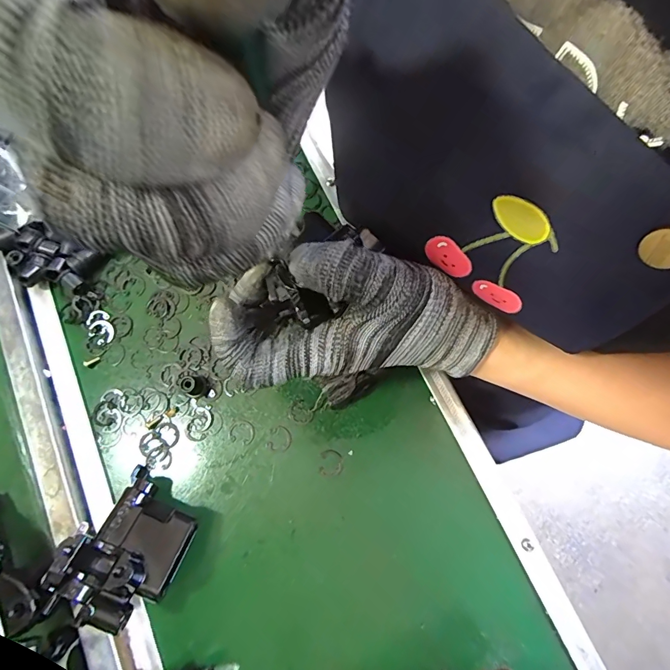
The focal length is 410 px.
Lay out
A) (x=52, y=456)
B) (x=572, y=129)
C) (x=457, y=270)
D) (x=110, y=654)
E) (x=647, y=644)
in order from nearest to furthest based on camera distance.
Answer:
(x=572, y=129) < (x=457, y=270) < (x=110, y=654) < (x=52, y=456) < (x=647, y=644)

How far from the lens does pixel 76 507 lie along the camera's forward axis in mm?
280

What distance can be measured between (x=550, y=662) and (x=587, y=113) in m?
0.31

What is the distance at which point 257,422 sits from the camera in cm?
30.6

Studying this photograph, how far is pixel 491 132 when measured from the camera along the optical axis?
0.517 feet

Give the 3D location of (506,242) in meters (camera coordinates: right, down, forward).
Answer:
(0.075, -0.040, 0.176)

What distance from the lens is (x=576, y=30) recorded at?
0.14 metres

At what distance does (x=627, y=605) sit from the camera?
2.831ft

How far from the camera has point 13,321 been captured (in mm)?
313

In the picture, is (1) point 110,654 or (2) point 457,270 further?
(1) point 110,654

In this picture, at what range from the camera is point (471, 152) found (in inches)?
6.46

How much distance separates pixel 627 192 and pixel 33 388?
37.4cm

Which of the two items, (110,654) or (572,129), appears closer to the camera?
(572,129)

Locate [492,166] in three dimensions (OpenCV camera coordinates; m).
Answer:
(0.063, -0.068, 0.164)

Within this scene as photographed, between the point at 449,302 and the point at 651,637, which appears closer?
the point at 449,302

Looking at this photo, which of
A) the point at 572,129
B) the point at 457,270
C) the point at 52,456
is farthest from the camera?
the point at 52,456

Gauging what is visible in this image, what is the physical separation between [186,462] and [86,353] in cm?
11.9

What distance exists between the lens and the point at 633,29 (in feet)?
0.42

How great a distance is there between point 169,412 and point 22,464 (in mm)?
107

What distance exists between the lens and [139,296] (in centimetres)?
33.4

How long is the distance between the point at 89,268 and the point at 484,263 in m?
0.31

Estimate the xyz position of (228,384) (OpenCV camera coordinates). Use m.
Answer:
(-0.082, 0.038, 0.314)

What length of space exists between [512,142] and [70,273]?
12.74 inches
